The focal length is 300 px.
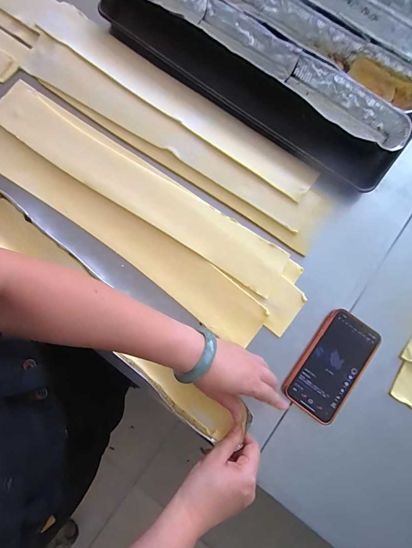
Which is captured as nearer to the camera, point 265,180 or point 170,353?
point 170,353

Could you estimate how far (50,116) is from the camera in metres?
0.513

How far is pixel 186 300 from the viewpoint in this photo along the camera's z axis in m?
0.480

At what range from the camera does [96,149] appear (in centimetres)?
49.8

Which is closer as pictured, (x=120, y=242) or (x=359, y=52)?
(x=120, y=242)

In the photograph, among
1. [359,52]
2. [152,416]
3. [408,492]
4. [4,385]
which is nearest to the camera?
[4,385]

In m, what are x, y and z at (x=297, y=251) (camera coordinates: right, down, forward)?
(0.151, -0.036, 0.490)

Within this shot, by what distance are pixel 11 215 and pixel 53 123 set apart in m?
0.175

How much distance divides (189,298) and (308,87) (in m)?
0.454

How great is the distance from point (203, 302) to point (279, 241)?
160mm

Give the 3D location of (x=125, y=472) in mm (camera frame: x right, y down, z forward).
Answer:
(-306, 755, 1163)

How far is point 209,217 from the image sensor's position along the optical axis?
0.497 metres

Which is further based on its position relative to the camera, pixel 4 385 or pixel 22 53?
pixel 22 53

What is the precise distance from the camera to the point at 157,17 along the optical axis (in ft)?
1.738

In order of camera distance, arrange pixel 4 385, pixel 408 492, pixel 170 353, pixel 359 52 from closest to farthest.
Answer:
pixel 170 353 → pixel 4 385 → pixel 408 492 → pixel 359 52

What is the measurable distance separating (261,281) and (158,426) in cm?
100.1

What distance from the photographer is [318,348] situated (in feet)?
1.501

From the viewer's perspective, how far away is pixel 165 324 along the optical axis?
0.337m

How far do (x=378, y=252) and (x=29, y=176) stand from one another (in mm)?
603

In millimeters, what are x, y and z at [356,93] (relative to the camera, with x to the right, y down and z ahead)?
(265, -318, 515)

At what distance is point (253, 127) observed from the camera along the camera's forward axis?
1.671ft

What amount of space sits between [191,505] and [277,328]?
0.250 meters

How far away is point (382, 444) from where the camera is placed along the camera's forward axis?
470 mm
